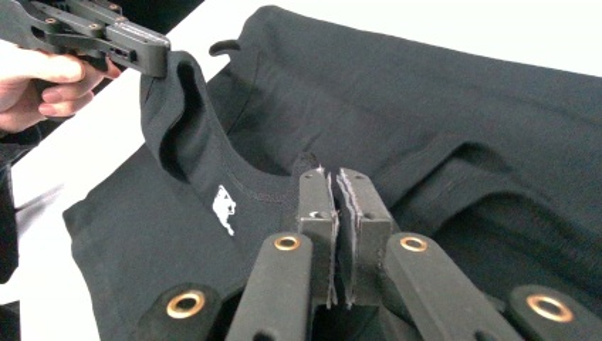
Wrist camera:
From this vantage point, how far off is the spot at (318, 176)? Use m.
Approximately 0.106 metres.

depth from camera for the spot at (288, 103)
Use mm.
Its depth is about 257 millimetres.

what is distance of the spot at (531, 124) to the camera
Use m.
0.156 metres, roughly.

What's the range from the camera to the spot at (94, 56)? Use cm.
I'd estimate 21.8 centimetres.

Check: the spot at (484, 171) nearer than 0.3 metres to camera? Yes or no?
yes

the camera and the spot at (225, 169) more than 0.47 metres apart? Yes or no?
no

